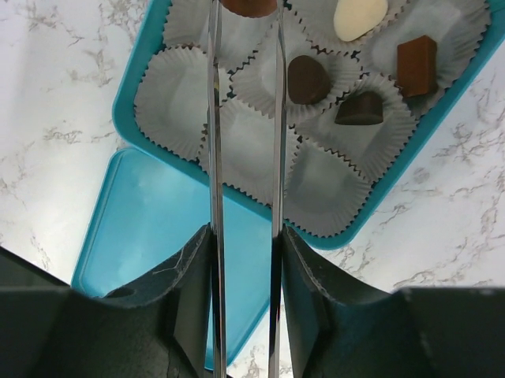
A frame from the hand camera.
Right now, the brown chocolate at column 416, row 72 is 15.5cm from the gripper tips.
